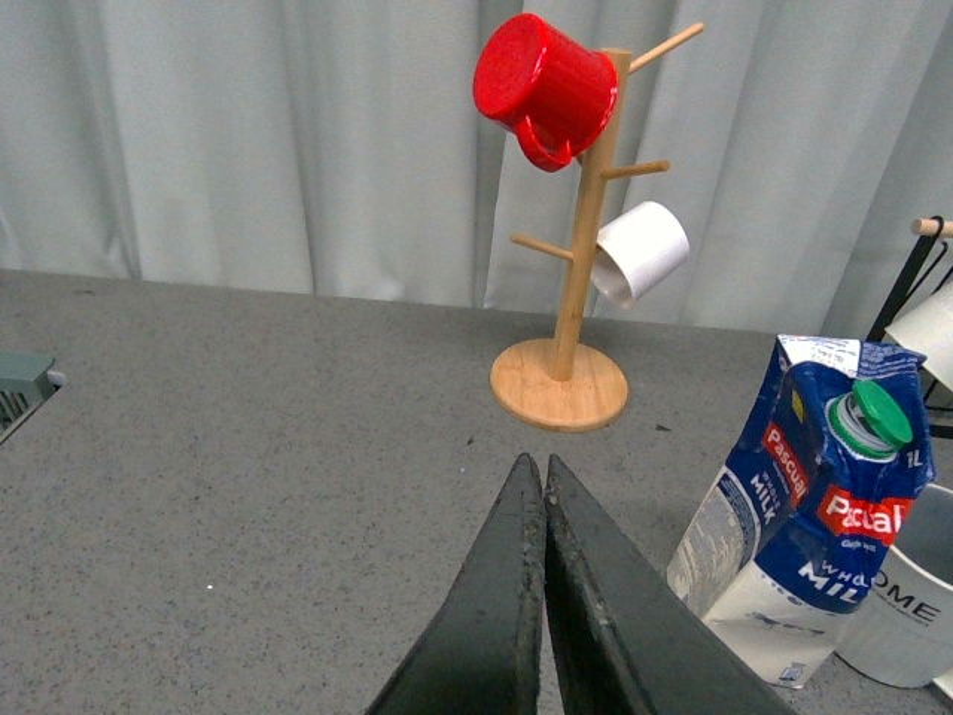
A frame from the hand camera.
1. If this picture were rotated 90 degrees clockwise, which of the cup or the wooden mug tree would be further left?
The wooden mug tree.
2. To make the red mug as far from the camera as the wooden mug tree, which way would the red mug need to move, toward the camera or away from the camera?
Away from the camera.
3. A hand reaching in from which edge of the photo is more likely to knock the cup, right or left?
Right.
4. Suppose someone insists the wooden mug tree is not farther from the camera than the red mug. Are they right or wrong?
Wrong.
